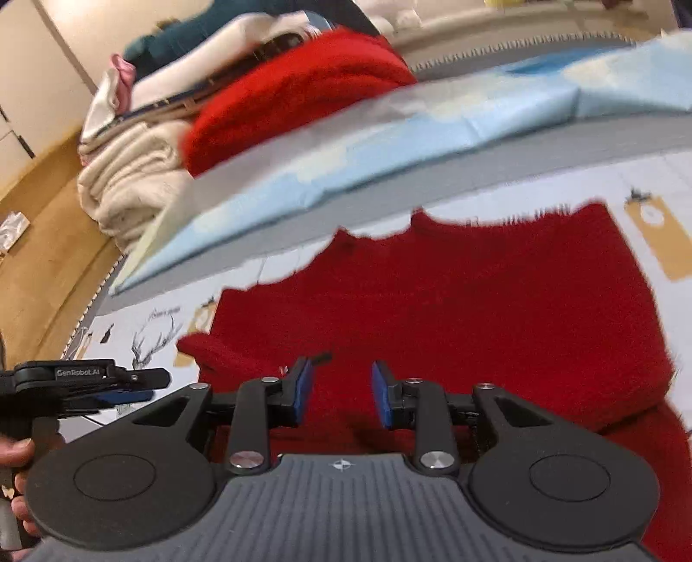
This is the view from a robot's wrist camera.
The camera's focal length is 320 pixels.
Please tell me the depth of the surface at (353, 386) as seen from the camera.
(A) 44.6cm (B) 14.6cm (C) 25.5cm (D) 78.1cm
(C) 25.5cm
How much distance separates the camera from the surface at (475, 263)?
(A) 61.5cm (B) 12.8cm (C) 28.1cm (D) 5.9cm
(C) 28.1cm
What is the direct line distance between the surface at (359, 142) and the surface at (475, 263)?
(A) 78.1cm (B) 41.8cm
(B) 41.8cm
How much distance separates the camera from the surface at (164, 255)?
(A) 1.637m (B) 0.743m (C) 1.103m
(B) 0.743m
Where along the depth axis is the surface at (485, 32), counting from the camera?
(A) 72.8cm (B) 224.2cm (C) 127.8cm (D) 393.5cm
(A) 72.8cm
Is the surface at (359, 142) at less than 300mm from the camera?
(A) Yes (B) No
(B) No
